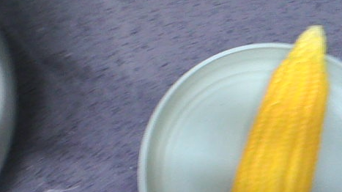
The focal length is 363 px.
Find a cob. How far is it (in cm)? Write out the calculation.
Position in the image: (281, 153)
Edge pixels: (242, 153), (314, 175)
Apparent size = √((314 − 242)² + (175 − 153)²) = 75 px
Actual size ≈ 4.8 cm
Depth = focal length × actual size ÷ apparent size = 363 × 4.8 ÷ 75 = 23.2 cm
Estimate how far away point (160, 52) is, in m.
0.29
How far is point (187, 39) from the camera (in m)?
0.30
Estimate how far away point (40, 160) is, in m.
0.28
